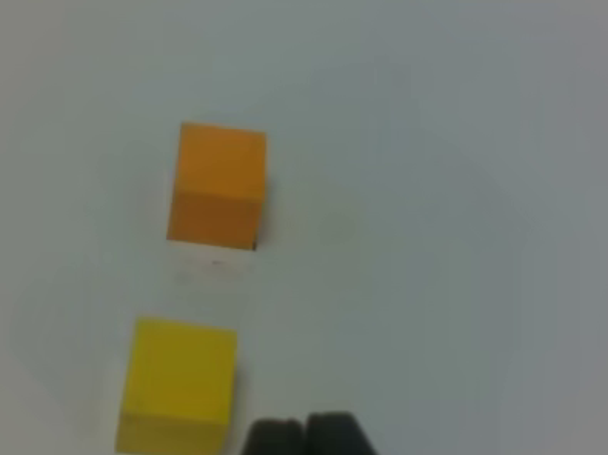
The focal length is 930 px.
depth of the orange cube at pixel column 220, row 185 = 16.4 inches
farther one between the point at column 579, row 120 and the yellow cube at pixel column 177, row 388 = the point at column 579, row 120
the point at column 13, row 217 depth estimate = 16.9 inches
